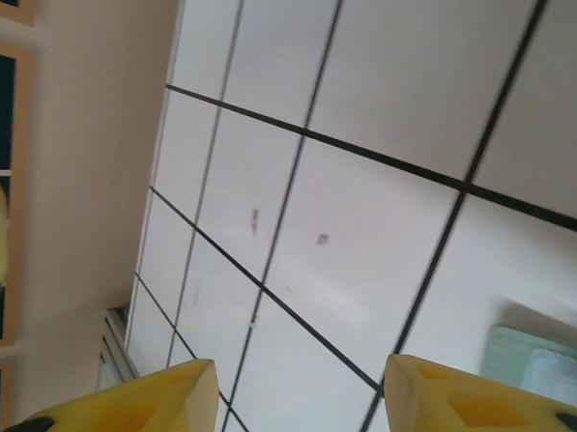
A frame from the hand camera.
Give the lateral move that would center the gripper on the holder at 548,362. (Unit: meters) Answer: Around 0.08 meters to the right.
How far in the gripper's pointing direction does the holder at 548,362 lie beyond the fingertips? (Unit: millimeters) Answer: 27 millimeters along the approach axis.
